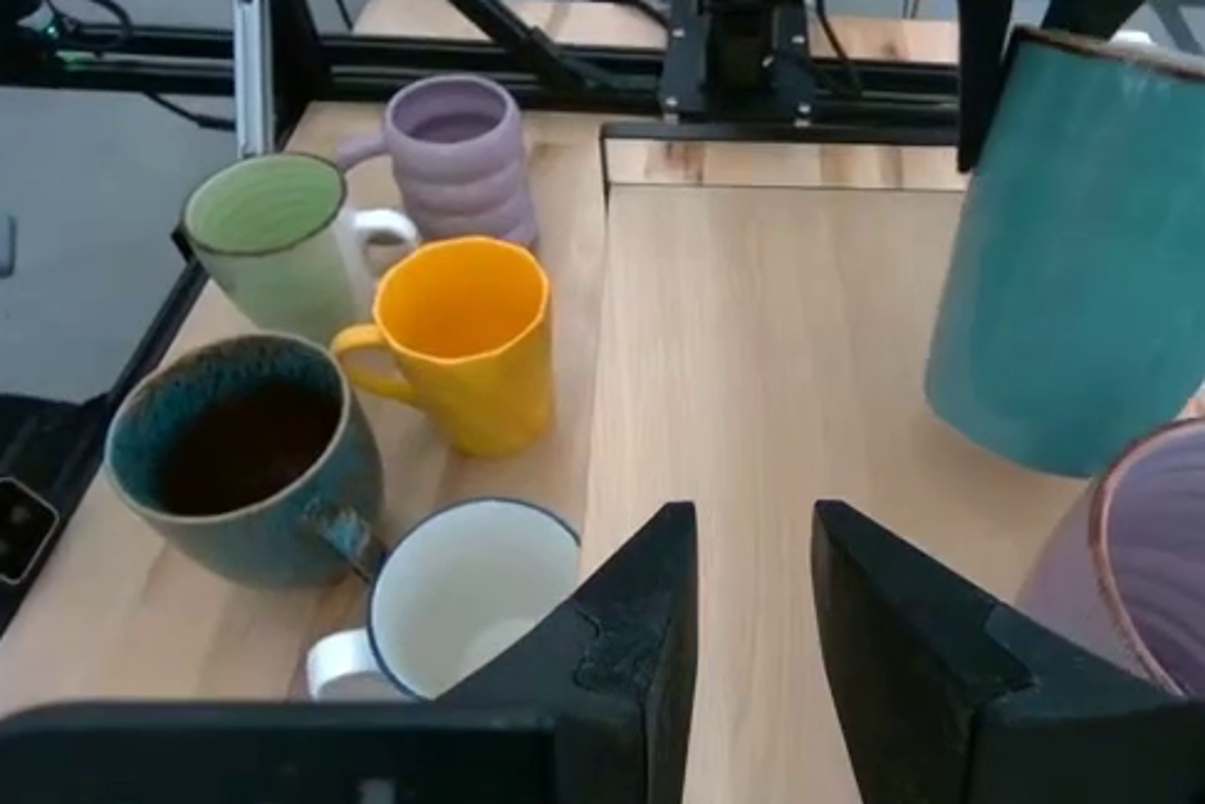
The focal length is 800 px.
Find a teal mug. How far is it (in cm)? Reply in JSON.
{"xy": [243, 471], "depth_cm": 39.6}
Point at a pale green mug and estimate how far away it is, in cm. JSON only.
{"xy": [273, 226], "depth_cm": 46.6}
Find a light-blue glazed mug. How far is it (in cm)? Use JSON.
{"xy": [1169, 162], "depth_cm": 17.7}
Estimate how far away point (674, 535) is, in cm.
9.3
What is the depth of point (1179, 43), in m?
2.421
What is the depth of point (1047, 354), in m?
0.220
